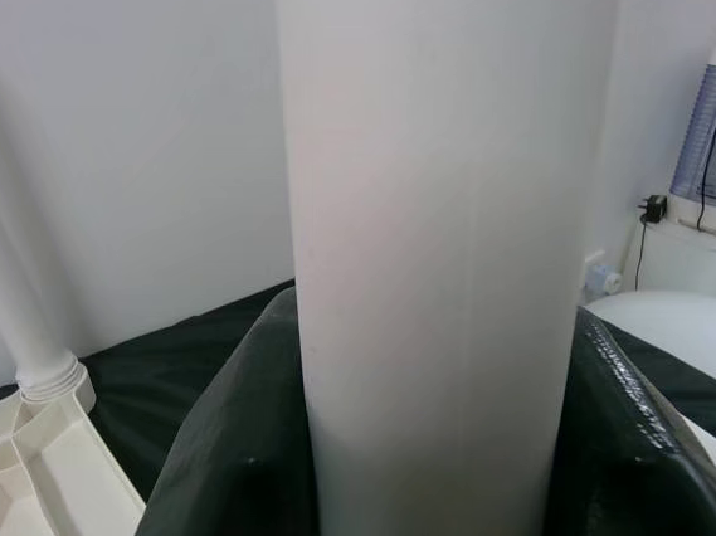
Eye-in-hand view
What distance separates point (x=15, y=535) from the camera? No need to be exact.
0.37 meters
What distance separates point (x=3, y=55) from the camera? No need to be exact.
0.41 meters
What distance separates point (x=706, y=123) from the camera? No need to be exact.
1.00 meters
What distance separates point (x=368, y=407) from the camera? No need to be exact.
0.06 meters
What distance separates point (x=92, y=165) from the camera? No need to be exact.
0.48 meters
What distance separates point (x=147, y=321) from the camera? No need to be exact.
0.56 meters
